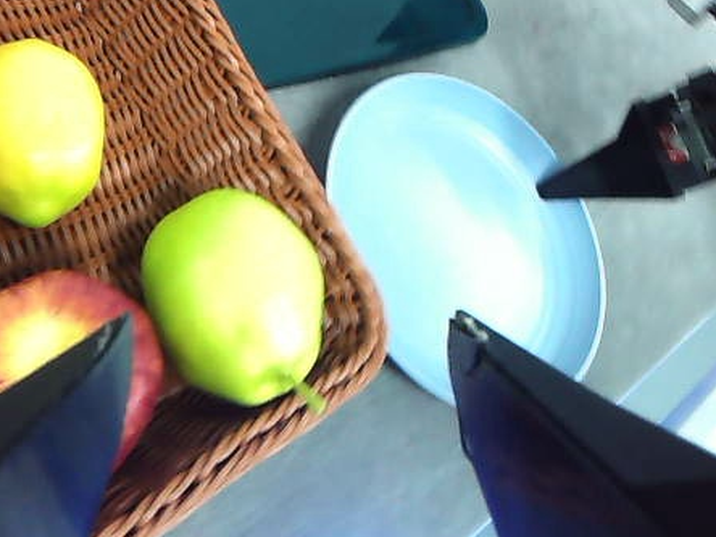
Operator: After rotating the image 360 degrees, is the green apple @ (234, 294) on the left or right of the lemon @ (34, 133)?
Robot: Right.
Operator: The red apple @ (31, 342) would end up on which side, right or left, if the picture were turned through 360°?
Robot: Left.
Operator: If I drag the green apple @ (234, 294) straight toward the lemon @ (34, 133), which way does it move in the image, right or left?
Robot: Left.
